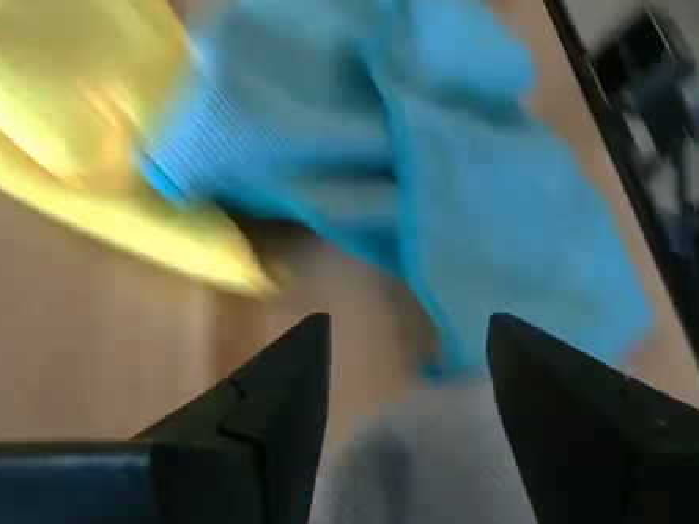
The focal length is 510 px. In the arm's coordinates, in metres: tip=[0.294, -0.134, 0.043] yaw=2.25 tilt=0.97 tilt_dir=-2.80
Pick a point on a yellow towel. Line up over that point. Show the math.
Yellow towel: at (25, 57)
Where the gripper would land: (327, 399)
Offset right in the image ≈ -0.103 m
Offset up in the image ≈ 0.086 m
Image right, in the arm's axes = (cos(yaw), sin(yaw)) = (cos(2.25), sin(2.25)) = (-0.628, 0.778)
Image up, in the arm's axes = (-sin(yaw), cos(yaw)) = (-0.778, -0.628)
Move = offset right × image right + offset up × image up = -0.103 × (-0.628, 0.778) + 0.086 × (-0.778, -0.628) = (-0.002, -0.134) m
Target = tip + move = (0.294, -0.134) + (-0.002, -0.134) = (0.292, -0.268) m
Length of the move = √((-0.002)² + (-0.134)²) = 0.134 m
Lined up before the move (within 0.02 m)? 0.134 ≥ 0.02, so no
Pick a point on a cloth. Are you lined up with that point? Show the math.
Cloth: at (351, 128)
Where the gripper would land: (327, 399)
Offset right in the image ≈ -0.005 m, after correcting for the viewing angle (in raw pixels, the point is right of the landing spot)
Offset up in the image ≈ 0.083 m
Image right, in the arm's axes = (cos(yaw), sin(yaw)) = (cos(2.25), sin(2.25)) = (-0.628, 0.778)
Image up, in the arm's axes = (-sin(yaw), cos(yaw)) = (-0.778, -0.628)
Move = offset right × image right + offset up × image up = -0.005 × (-0.628, 0.778) + 0.083 × (-0.778, -0.628) = (-0.061, -0.056) m
Target = tip + move = (0.294, -0.134) + (-0.061, -0.056) = (0.233, -0.190) m
Length of the move = √((-0.061)² + (-0.056)²) = 0.083 m
Lined up (within 0.02 m)? 0.083 ≥ 0.02, so no
